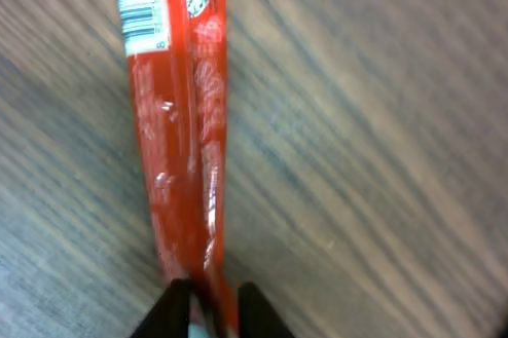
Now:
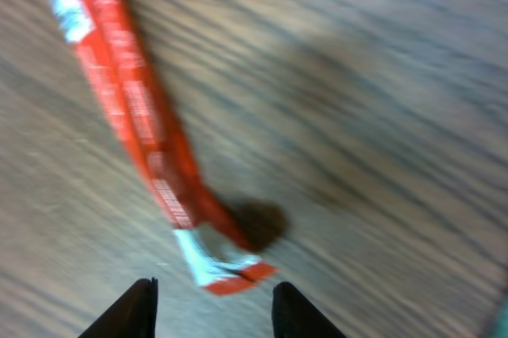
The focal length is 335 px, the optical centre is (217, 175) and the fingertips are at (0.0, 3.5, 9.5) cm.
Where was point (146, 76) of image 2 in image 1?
[222, 136]
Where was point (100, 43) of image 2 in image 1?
[170, 71]
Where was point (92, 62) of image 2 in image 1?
[145, 84]
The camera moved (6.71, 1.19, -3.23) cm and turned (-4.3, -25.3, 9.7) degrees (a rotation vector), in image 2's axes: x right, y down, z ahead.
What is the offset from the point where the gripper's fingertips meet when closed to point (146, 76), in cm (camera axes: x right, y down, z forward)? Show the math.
Same point in image 1: (222, 136)
Lens distortion: small
Corrected for the turn = (222, 136) rotated by (4.3, 25.3, -9.7) degrees = (372, 90)
Disparity in x = 372 - 146 = 226 px
Pixels from centre = 372 - 217 = 155 px
Depth = (focal length · move right - pixels from centre · move ahead) / disparity = (335 · 6.71 - 155 · (-3.23)) / 226 = (2247.85 - (-500.65)) / 226 = 2748.5 / 226 = 12.2 cm
Right of the camera = (x - centre x) · depth / focal length = (146 - 217) · 12.2 / 335 = -2.6 cm
Down from the camera = (y - centre y) · depth / focal length = (76 - 175) · 12.2 / 335 = -3.6 cm
Offset = (right, down, depth) - fingertips = (-2.6, -3.6, 12.2) - (0.0, 3.5, 9.5) = (-2.6, -7.1, 2.7) cm
Between the fingers? no
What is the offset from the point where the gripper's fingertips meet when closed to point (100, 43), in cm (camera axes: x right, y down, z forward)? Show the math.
Same point in image 1: (170, 71)
Lens distortion: small
Corrected for the turn = (170, 71) rotated by (4.3, 25.3, -9.7) degrees = (301, 36)
Disparity in x = 301 - 100 = 201 px
Pixels from centre = 301 - 217 = 84 px
Depth = (focal length · move right - pixels from centre · move ahead) / disparity = (335 · 6.71 - 84 · (-3.23)) / 201 = (2247.85 - (-271.32)) / 201 = 2519.17 / 201 = 12.5 cm
Right of the camera = (x - centre x) · depth / focal length = (100 - 217) · 12.5 / 335 = -4.4 cm
Down from the camera = (y - centre y) · depth / focal length = (43 - 175) · 12.5 / 335 = -4.9 cm
Offset = (right, down, depth) - fingertips = (-4.4, -4.9, 12.5) - (0.0, 3.5, 9.5) = (-4.4, -8.4, 3.0) cm
Between the fingers? no
